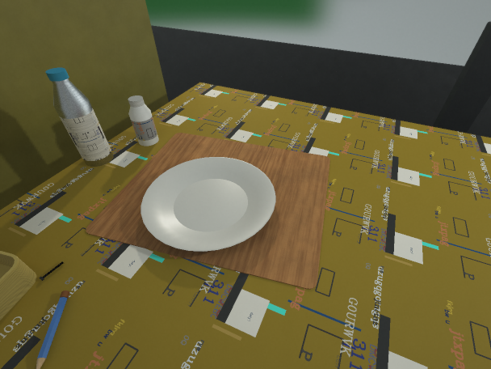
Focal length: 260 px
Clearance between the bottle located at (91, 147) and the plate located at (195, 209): 15.4 cm
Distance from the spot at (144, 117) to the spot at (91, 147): 12.3 cm
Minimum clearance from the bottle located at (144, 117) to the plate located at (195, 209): 13.9 cm
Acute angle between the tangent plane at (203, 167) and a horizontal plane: 22 deg
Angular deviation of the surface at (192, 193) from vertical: 90 deg
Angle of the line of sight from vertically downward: 48 deg
